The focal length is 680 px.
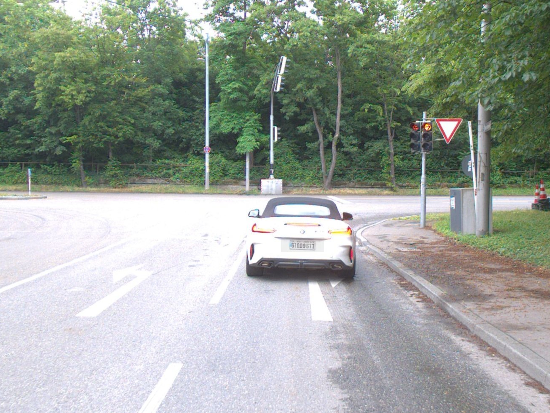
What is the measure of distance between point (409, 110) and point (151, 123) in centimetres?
1757

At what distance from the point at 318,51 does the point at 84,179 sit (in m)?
18.0

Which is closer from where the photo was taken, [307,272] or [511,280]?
[511,280]

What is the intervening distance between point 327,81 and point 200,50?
12989 millimetres

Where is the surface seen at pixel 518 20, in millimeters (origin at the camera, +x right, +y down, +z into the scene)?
(3735, -2720, 10232)

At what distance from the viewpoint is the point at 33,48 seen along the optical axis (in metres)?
49.0

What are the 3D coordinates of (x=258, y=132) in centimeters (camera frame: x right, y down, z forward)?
(-113, -484, 4670)

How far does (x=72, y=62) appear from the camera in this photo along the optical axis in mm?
42018

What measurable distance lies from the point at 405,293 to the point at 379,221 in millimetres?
14071

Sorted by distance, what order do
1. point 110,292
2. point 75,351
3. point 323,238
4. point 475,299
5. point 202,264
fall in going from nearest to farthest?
point 75,351
point 475,299
point 110,292
point 323,238
point 202,264

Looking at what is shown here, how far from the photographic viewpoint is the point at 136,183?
155 feet

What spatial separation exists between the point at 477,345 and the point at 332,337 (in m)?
1.43

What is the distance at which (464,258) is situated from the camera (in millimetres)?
13511

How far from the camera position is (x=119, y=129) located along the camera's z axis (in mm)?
45294

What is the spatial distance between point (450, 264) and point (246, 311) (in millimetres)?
5405

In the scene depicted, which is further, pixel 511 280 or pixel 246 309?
pixel 511 280

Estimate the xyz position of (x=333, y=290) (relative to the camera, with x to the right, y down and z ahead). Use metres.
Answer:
(0.86, 1.19, 10.08)

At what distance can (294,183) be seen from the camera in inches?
1854

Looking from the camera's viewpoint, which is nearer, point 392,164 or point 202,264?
point 202,264

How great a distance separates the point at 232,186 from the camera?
47.1 metres

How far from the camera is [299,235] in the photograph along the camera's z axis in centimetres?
1083

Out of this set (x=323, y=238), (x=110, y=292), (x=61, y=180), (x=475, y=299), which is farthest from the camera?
(x=61, y=180)

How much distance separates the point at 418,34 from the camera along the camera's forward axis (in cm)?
1594
